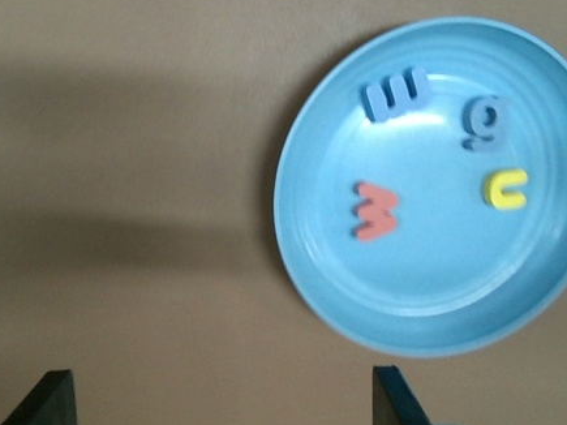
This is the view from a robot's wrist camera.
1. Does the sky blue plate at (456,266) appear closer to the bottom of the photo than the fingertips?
no
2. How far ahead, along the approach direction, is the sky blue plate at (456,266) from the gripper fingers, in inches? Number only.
5.8
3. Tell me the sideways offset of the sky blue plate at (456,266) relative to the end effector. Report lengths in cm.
13.5 to the right
